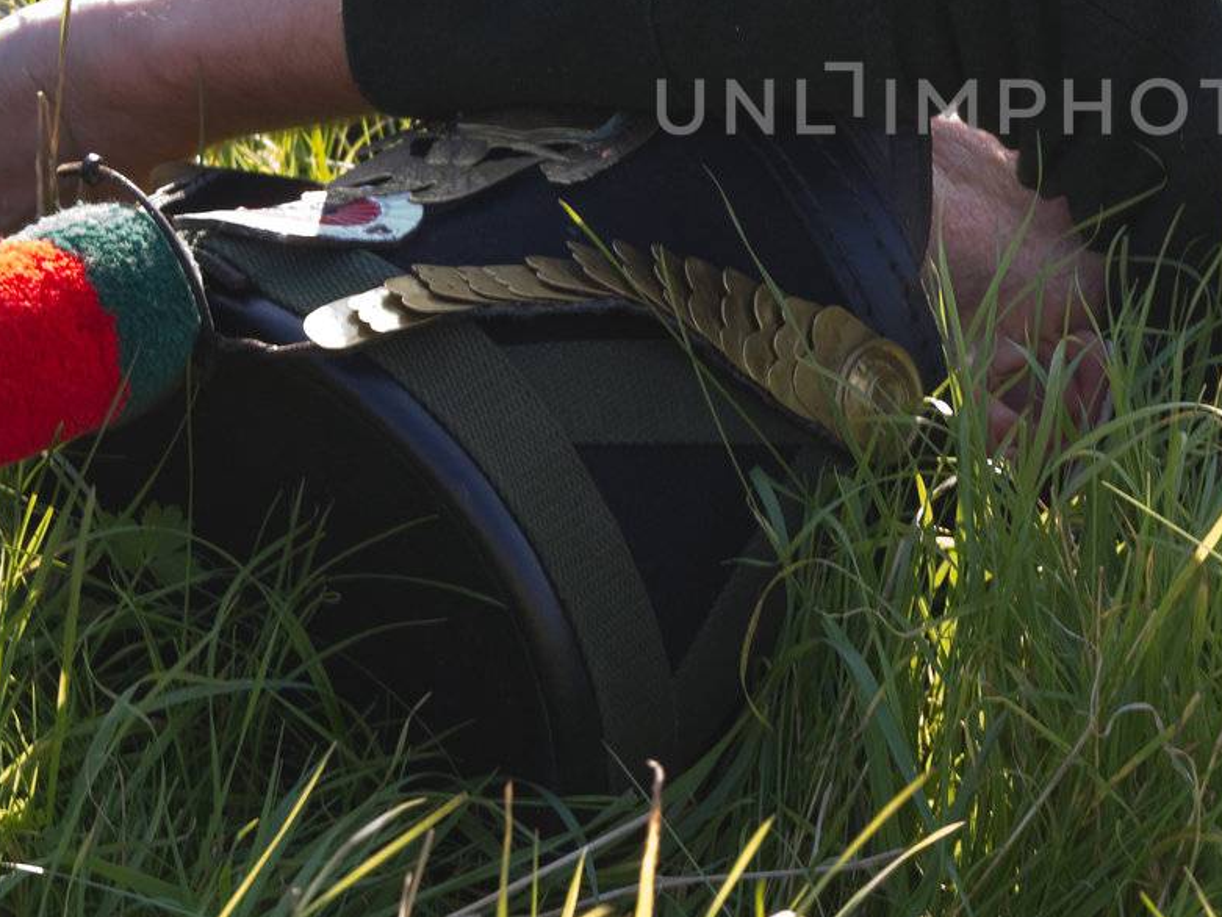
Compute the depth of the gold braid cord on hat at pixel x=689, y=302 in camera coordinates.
~101.4 cm.

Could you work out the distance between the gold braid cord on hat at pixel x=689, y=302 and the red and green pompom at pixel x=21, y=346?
~19.5 cm.

